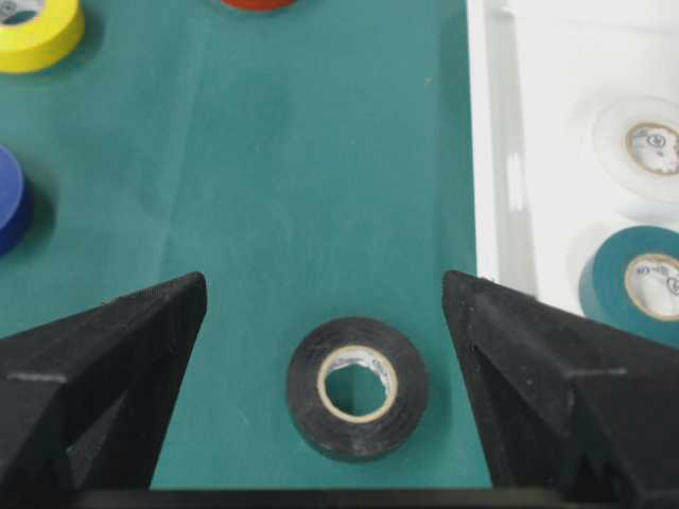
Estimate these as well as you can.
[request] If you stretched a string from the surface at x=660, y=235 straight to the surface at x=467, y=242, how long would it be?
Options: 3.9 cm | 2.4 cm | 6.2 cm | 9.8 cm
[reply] 9.8 cm
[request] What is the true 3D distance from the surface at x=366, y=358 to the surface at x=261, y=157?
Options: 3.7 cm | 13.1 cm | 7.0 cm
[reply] 13.1 cm
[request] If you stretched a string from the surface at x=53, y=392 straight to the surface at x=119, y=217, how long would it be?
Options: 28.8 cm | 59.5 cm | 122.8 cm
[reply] 28.8 cm
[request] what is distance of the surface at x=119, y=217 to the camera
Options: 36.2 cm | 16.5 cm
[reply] 36.2 cm
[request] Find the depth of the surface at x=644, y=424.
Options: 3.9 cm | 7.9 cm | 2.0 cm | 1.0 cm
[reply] 7.9 cm
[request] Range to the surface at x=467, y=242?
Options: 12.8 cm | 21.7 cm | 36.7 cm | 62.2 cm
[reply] 36.7 cm
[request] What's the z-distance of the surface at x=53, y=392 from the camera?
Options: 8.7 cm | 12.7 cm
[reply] 8.7 cm
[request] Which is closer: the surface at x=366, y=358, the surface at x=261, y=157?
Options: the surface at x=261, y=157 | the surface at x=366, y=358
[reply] the surface at x=366, y=358
